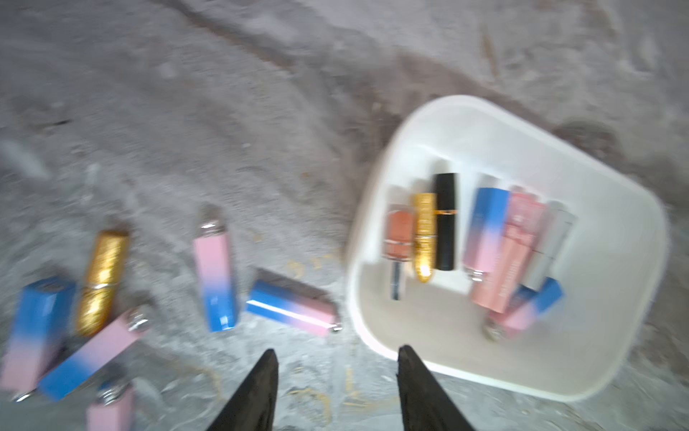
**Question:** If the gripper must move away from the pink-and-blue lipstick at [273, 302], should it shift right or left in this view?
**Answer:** right

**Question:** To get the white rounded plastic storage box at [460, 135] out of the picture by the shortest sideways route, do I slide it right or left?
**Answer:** right

